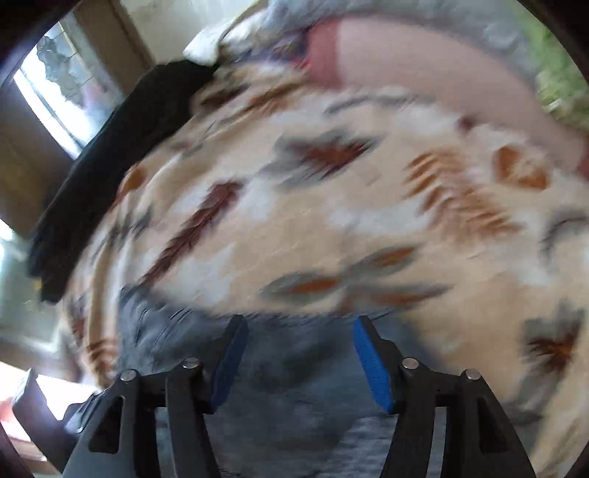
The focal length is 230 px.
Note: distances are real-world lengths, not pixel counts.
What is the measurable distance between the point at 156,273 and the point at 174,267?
3.0cm

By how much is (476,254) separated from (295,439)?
234 millimetres

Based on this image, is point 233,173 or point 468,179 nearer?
point 468,179

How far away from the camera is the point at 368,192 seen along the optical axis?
0.770 feet

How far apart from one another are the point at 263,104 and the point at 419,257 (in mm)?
393

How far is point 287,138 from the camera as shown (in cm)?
30.9

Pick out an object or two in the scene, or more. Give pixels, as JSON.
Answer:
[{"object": "pants", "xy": [294, 374]}, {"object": "window", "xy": [59, 85]}]

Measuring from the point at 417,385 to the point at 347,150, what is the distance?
28.1 cm

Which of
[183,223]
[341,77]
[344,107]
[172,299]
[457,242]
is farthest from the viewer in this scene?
[341,77]

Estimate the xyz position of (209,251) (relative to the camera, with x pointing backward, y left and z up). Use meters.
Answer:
(-0.246, 0.101, 0.008)

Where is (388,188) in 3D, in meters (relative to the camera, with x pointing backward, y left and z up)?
(-0.232, -0.101, 0.078)

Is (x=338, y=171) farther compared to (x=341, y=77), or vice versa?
(x=341, y=77)

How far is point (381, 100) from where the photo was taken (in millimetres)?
317

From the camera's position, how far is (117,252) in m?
0.280

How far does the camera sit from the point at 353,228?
0.220 m

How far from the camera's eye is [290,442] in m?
0.128

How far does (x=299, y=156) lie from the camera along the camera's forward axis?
0.283 meters

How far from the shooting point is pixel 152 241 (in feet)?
0.882
